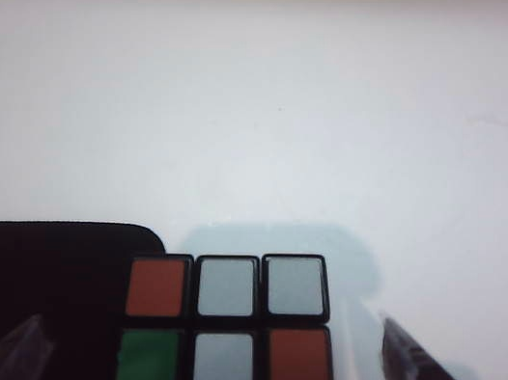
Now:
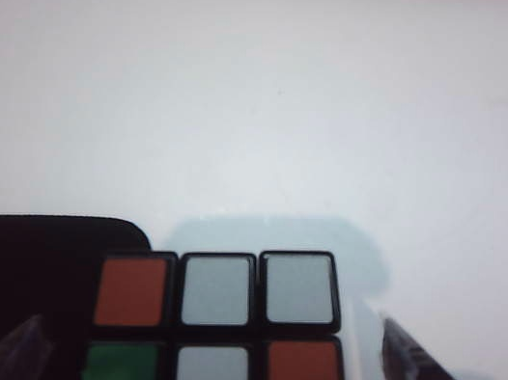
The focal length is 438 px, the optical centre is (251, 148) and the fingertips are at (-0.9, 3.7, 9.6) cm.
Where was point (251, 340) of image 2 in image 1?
[255, 328]
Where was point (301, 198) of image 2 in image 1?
[299, 206]
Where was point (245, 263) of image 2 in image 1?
[250, 264]
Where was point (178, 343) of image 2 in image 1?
[195, 331]
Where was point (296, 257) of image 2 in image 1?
[292, 260]
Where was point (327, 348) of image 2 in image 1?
[318, 336]
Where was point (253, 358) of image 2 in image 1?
[257, 343]
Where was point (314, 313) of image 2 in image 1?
[307, 306]
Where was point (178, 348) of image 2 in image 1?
[195, 335]
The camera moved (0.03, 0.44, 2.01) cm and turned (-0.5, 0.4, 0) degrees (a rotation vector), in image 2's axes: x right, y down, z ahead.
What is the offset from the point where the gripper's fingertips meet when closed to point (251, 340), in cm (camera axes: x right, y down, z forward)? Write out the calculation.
Same point in image 1: (255, 328)
Lens distortion: small
Corrected for the turn = (255, 328) rotated by (0.5, -0.4, 0) degrees = (252, 324)
Shift in y = 324 - 340 = -16 px
Pixels from centre = 324 - 148 = 176 px
Depth = (focal length * move down - pixels from centre * move ahead) / shift = (438 * 0.44 - 176 * 2.01) / (-16) = (192.72 - 353.76) / (-16) = -161.04 / (-16) = 10.1 cm
Right of the camera = (x - centre x) * depth / focal length = (251 - 251) * 10.1 / 438 = 0.0 cm
Down from the camera = (y - centre y) * depth / focal length = (340 - 148) * 10.1 / 438 = 4.4 cm
Offset = (right, down, depth) - fingertips = (0.0, 4.4, 10.1) - (-0.9, 3.7, 9.6) = (0.9, 0.7, 0.5) cm
If I closed now, would that point be between the fingertips? yes
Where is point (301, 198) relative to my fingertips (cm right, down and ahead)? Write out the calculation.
Same point in image 1: (299, 206)
Lens distortion: small
Corrected for the turn = (299, 206) rotated by (0.5, -0.4, 0) degrees = (296, 202)
Shift in x = 296 - 301 = -5 px, too small to triangulate
Depth ~ 18.0 cm
Right of the camera = (x - centre x) * depth / focal length = (301 - 251) * 18.0 / 438 = 2.1 cm
Down from the camera = (y - centre y) * depth / focal length = (198 - 148) * 18.0 / 438 = 2.1 cm
Offset = (right, down, depth) - fingertips = (2.1, 2.1, 18.0) - (-0.9, 3.7, 9.6) = (3.0, -1.6, 8.4) cm
If I closed now, would that point be between the fingertips? no
